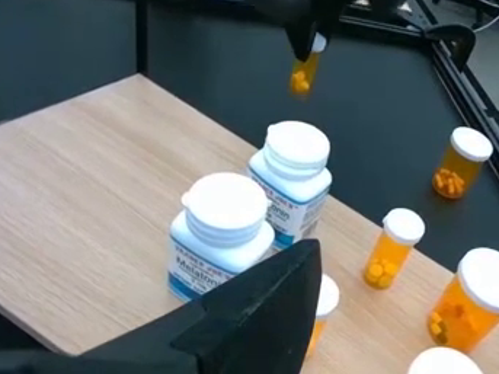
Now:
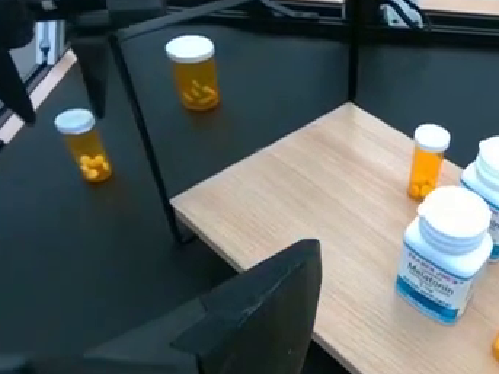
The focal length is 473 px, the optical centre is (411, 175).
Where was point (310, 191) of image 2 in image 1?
[72, 175]
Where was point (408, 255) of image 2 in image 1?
[175, 249]
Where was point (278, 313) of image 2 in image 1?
on the gripper
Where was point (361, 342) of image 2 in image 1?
hidden
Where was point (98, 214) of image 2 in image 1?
out of view
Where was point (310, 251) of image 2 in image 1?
on the gripper
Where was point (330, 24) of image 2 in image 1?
out of view
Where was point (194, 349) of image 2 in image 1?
on the gripper
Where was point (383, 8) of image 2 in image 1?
out of view
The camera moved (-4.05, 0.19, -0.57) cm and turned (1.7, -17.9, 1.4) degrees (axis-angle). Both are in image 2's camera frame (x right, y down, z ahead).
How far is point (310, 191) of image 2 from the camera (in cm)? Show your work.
Match in image 1: (72, 175)
Lens distortion: too large to triangulate
Estimated depth ~ 37.7 cm
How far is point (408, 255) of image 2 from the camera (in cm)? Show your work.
Match in image 1: (175, 249)
Lens distortion: small
Without the rotation = (175, 249) rotated by (-1.7, 17.9, -1.4) degrees = (340, 259)
Parallax in x = 340 - 408 = -68 px
Pixels from centre = 340 - 411 = -71 px
Depth = (focal length * move right - pixels from centre * move ahead) / parallax = (473 * (-4.05) - (-71) * (-0.57)) / (-68) = (-1915.65 - 40.47) / (-68) = -1956.12 / (-68) = 28.8 cm
